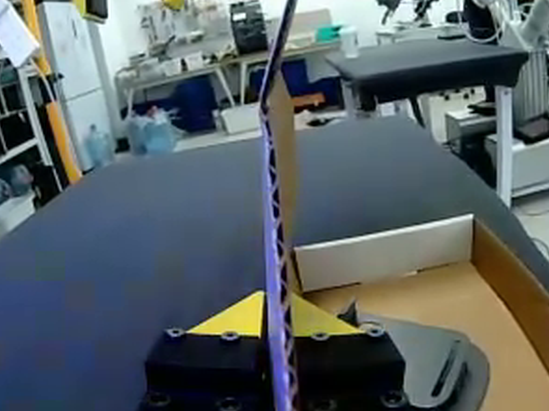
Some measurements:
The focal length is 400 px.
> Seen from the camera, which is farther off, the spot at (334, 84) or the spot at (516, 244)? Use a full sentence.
Out of the spot at (334, 84) and the spot at (516, 244), the one further from the camera is the spot at (334, 84).
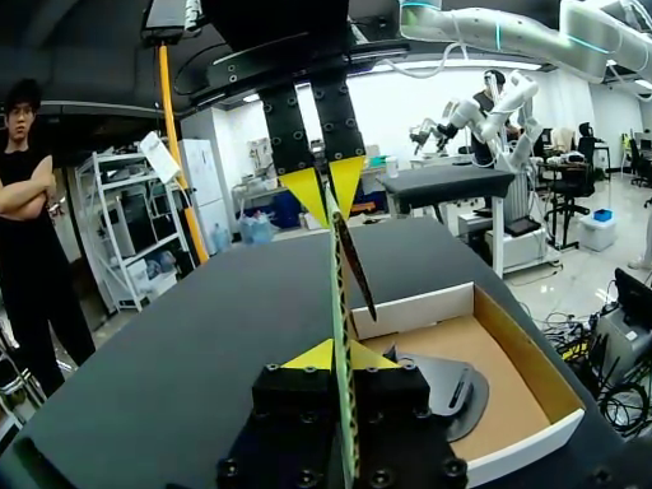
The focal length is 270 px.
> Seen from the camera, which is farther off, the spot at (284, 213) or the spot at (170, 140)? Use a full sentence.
Out of the spot at (284, 213) and the spot at (170, 140), the one further from the camera is the spot at (284, 213).
